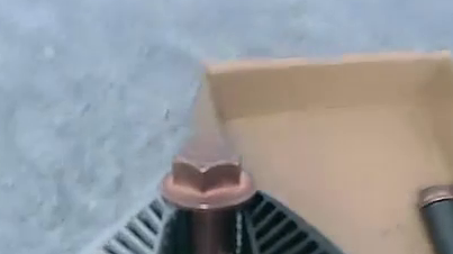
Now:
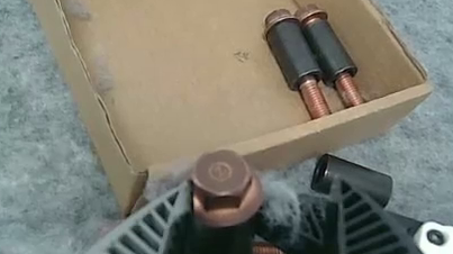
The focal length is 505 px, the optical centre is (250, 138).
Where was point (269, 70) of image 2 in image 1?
[419, 249]
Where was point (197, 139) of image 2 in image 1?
out of view
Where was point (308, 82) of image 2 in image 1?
out of view
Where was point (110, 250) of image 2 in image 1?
on the gripper
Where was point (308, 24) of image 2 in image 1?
out of view
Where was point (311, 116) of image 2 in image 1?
out of view
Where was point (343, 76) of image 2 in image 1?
out of view
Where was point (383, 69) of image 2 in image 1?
out of view
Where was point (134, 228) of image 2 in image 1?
on the gripper
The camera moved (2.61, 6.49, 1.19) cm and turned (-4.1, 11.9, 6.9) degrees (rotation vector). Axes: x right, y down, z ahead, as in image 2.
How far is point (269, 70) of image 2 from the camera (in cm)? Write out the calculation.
In image 1: (419, 249)
Lens distortion: small
Without the rotation = (419, 249) rotated by (4.1, -11.9, -6.9) degrees = (317, 194)
Shift in y = 194 - 70 = 124 px
Pixels from centre = 194 - 138 = 56 px
Depth = (focal length * move down - pixels from centre * move ahead) / shift = (505 * 6.49 - 56 * 1.19) / 124 = (3277.45 - 66.64) / 124 = 3210.81 / 124 = 25.9 cm
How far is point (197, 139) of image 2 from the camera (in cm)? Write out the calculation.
In image 1: out of view, so can't triangulate
Depth ~ 22.5 cm
